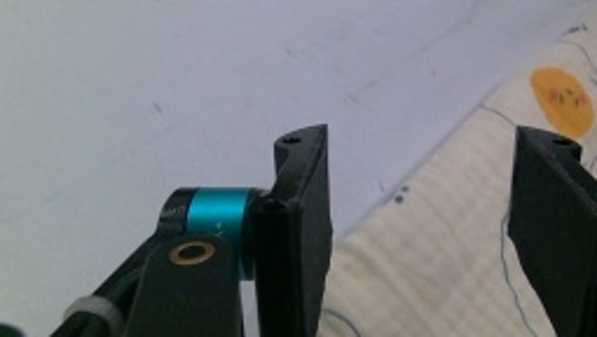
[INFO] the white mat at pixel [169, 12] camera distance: 25 centimeters
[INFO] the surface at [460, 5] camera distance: 28 centimeters
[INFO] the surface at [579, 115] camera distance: 21 centimeters
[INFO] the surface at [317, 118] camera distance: 22 centimeters
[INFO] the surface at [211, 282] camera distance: 7 centimeters
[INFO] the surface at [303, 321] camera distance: 8 centimeters
